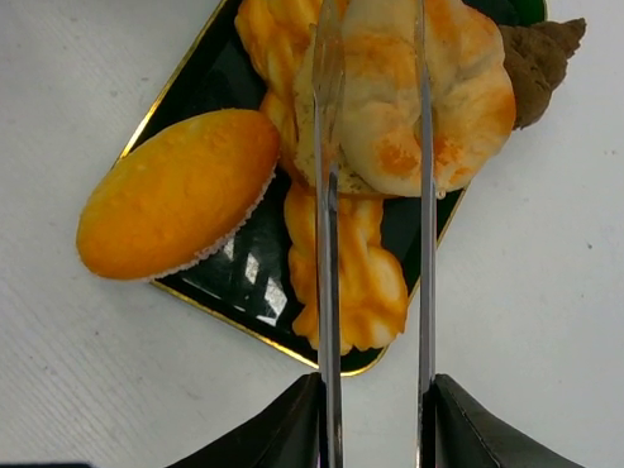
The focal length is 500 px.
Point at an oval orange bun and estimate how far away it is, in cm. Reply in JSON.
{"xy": [177, 189], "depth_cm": 23.3}
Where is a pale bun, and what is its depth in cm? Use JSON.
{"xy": [471, 96], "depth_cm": 25.6}
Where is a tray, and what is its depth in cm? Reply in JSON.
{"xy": [237, 273], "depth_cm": 29.5}
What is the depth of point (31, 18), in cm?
25.9
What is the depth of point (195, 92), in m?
0.286
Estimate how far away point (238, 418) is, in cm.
29.9
